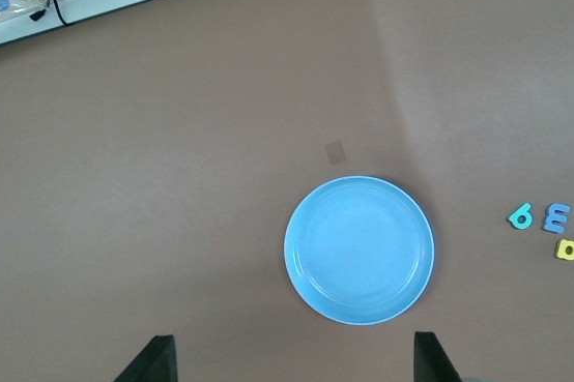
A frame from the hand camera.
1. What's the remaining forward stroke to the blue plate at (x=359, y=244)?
38.1 centimetres along the approach axis.
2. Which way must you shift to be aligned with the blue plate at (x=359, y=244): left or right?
Hmm, right.
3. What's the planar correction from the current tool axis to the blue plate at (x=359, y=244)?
Move 5.9 centimetres to the right and 4.6 centimetres down.
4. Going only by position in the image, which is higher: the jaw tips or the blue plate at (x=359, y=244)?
The blue plate at (x=359, y=244) is higher in the image.
